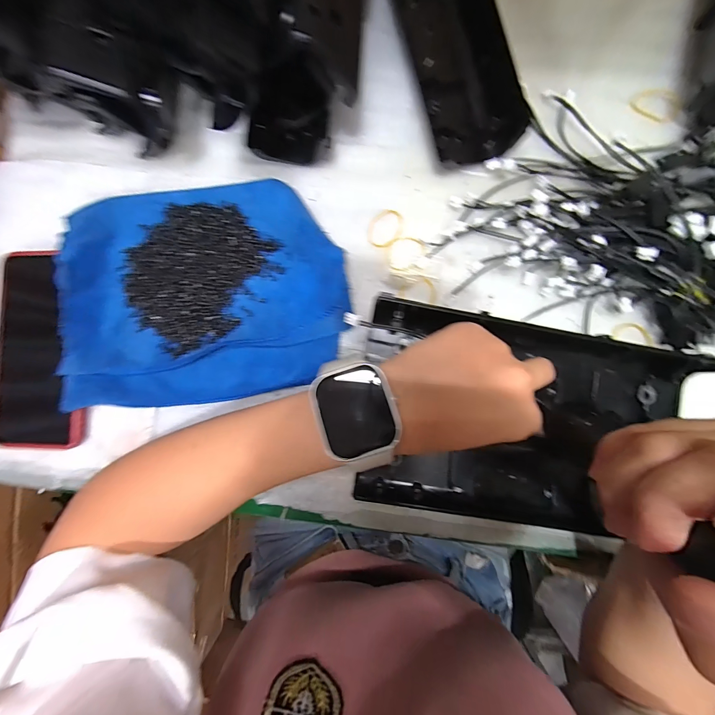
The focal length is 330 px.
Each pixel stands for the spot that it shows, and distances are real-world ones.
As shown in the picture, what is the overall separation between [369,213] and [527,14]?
21.8cm

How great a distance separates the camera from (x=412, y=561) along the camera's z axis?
36.6cm

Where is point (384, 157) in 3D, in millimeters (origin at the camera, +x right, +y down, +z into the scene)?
(23, -169, 280)

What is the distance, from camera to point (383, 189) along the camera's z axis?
0.28 metres

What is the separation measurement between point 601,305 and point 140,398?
38.5 cm

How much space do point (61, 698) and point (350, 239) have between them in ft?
1.04

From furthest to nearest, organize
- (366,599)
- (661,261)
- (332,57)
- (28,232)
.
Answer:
1. (28,232)
2. (366,599)
3. (661,261)
4. (332,57)

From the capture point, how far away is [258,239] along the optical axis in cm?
27.6

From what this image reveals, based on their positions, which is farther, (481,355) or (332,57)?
(332,57)

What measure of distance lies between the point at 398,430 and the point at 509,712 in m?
0.20

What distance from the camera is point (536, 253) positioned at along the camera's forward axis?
25.2 cm

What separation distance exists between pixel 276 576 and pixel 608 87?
0.59 m

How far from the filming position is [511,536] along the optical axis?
0.879ft

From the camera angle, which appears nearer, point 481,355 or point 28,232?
point 481,355

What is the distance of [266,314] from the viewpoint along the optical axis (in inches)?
10.83

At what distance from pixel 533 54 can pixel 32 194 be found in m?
0.47

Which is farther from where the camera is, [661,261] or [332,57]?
[661,261]

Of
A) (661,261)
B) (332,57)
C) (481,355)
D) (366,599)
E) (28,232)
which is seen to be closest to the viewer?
(481,355)

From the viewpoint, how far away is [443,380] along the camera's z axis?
0.578 ft

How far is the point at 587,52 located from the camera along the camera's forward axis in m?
0.28

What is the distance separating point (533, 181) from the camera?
0.863 ft

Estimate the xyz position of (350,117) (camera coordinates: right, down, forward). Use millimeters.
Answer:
(-6, -203, 280)

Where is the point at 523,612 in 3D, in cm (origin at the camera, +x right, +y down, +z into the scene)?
(18.8, 28.9, 37.4)
